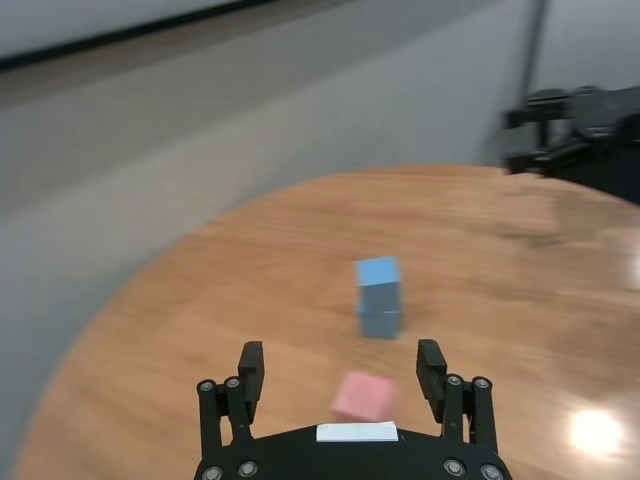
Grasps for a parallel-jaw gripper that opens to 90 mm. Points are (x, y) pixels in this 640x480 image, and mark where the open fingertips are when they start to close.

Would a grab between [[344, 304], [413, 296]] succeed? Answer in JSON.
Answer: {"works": true}

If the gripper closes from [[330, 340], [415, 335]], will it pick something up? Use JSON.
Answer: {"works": false, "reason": "misses"}

